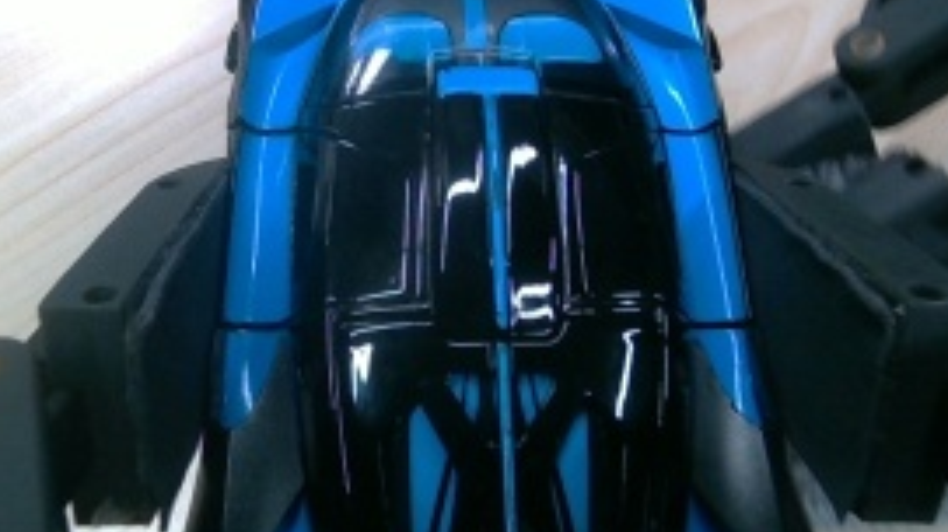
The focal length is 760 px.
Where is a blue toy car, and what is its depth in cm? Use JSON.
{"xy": [487, 407], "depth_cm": 7.4}
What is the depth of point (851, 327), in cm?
6.9
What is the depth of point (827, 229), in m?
0.076
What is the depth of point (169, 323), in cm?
7.2
